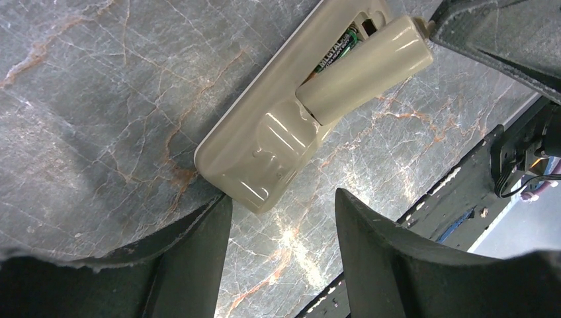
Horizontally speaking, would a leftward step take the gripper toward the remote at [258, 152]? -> Yes.
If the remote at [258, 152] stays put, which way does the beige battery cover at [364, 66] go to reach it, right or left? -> Left.
